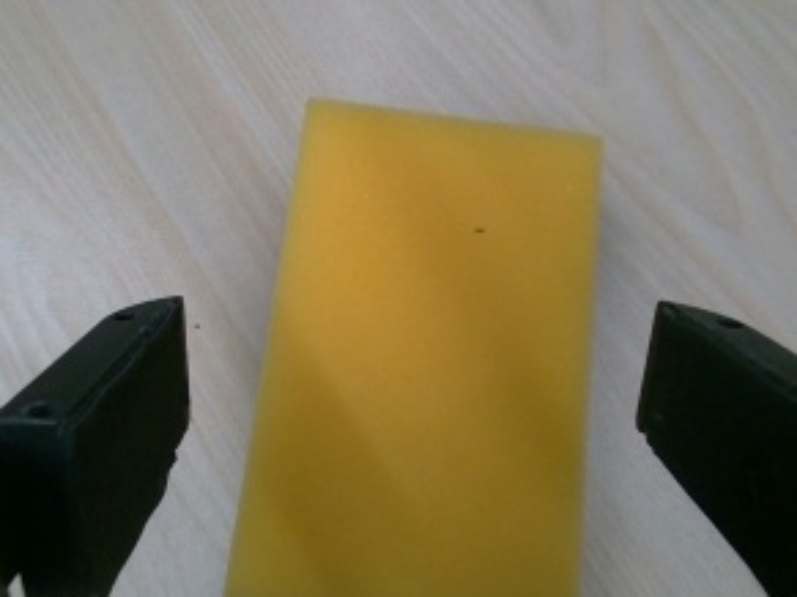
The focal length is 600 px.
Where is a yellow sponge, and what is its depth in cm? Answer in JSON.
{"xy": [409, 507], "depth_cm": 12.0}
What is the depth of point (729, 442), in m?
0.075
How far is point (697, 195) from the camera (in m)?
0.168
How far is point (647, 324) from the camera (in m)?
0.161
